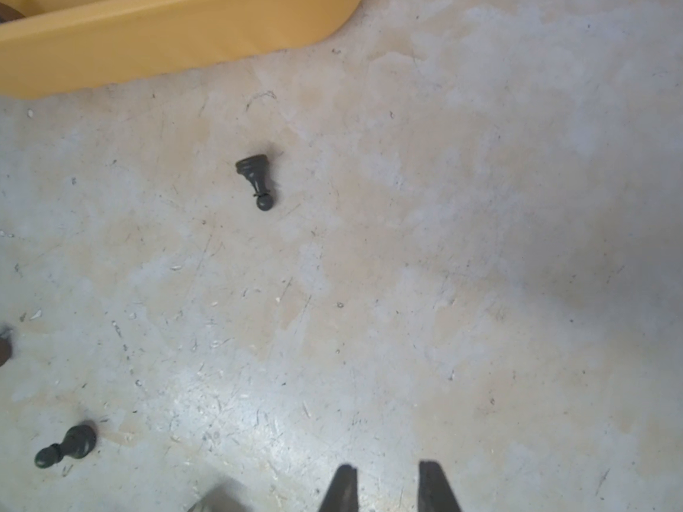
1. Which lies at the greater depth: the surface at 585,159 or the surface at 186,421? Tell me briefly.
The surface at 186,421 lies farther out.
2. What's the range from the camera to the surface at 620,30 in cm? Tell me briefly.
Estimated at 15.6 centimetres.
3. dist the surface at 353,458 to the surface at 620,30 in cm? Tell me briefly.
That's roughly 21.7 centimetres.
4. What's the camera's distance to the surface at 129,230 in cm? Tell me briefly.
Roughly 22.3 centimetres.
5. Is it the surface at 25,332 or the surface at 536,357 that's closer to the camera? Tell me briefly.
Going with the surface at 536,357.
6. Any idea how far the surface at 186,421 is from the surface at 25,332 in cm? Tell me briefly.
That's roughly 10.5 centimetres.
